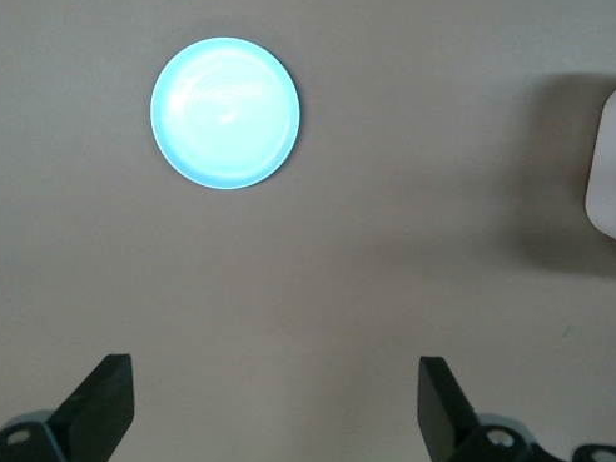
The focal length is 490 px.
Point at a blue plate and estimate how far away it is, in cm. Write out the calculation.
Position in the image: (224, 100)
Opposite edges: (171, 59), (278, 166)
Size in pixels = sqrt((278 - 171)**2 + (166 - 59)**2) = 151 px
Real size ~ 18.4 cm
Depth = focal length * real size / size in pixels = 490 * 18.4 / 151 = 59.7 cm
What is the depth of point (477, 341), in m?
0.653
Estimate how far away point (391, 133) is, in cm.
61.2
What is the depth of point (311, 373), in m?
0.666
